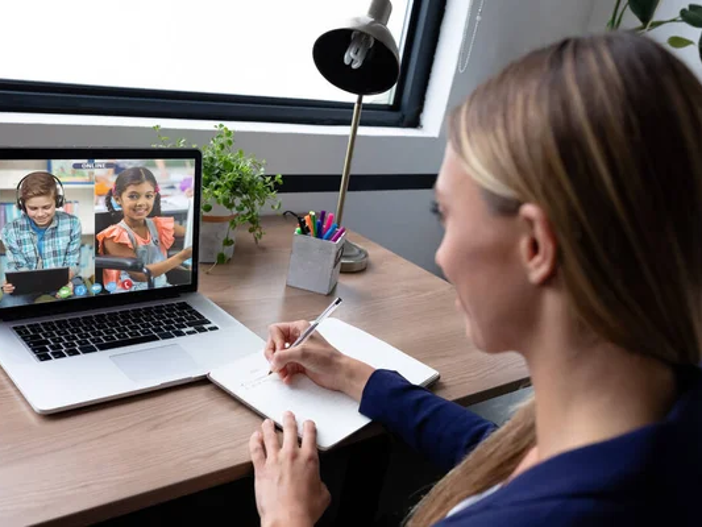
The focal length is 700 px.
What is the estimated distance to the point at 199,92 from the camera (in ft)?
5.47

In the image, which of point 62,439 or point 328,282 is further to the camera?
point 328,282

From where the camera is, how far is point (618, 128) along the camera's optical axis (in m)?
0.49

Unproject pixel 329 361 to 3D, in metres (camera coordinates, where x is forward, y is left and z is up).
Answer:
(0.99, 0.03, -0.14)

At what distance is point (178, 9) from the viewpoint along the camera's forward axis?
161cm

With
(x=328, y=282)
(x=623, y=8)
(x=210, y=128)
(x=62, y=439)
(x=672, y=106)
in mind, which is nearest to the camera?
(x=672, y=106)

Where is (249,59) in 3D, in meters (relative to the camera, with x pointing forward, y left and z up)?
(1.78, 0.26, 0.52)

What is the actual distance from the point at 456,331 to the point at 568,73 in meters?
0.77

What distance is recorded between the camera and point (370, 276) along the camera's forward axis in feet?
4.79

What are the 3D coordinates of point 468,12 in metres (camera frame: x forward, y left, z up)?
(1.89, -0.32, 0.68)

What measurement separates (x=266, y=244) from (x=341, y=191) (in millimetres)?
206

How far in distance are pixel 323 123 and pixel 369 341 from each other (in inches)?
34.0

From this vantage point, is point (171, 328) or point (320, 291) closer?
point (171, 328)

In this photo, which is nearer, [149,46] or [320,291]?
[320,291]

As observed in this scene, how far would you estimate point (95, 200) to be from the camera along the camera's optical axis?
3.37 feet

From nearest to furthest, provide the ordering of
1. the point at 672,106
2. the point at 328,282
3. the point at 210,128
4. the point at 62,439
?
the point at 672,106 → the point at 62,439 → the point at 328,282 → the point at 210,128

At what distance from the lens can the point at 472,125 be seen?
57 centimetres

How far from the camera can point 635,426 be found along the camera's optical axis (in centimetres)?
56

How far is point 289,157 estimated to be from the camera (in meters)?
1.68

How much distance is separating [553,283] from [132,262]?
0.74 m

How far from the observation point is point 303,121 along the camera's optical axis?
181 cm

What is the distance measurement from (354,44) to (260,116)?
0.47m

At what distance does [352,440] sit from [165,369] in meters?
0.27
